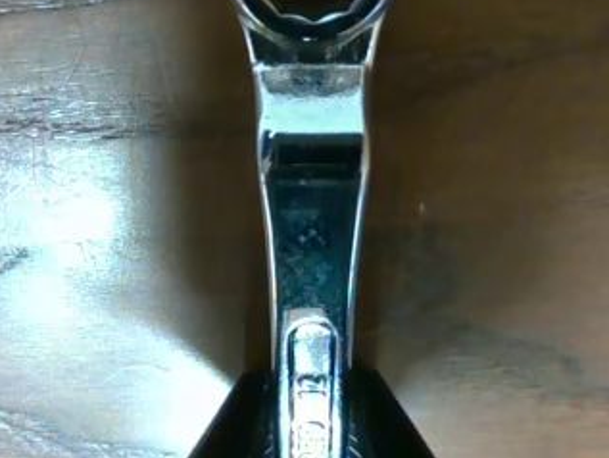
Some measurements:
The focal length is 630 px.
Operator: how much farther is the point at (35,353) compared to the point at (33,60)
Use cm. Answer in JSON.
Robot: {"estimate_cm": 2.0}
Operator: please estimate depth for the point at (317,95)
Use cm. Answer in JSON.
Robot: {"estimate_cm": 7.4}
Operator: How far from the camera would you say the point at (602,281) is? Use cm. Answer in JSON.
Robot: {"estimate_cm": 9.0}
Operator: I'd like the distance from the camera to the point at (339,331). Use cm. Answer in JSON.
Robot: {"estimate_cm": 8.8}
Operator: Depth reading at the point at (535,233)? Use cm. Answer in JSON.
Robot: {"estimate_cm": 8.6}
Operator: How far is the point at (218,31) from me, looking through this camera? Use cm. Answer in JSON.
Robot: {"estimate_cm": 7.3}
